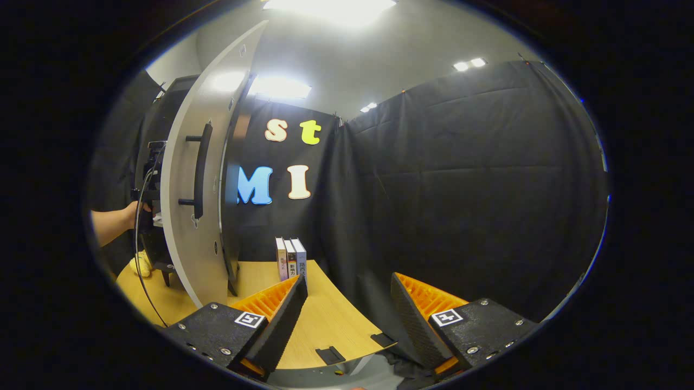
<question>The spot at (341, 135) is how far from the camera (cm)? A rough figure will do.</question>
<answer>roughly 112 centimetres</answer>
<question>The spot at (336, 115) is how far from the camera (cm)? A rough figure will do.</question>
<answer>roughly 121 centimetres</answer>
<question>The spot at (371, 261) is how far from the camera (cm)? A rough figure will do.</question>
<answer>roughly 78 centimetres</answer>
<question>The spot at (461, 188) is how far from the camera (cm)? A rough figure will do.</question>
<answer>roughly 48 centimetres</answer>
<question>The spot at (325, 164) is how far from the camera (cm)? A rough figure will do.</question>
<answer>roughly 110 centimetres</answer>
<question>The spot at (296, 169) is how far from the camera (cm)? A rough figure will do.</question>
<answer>roughly 101 centimetres</answer>
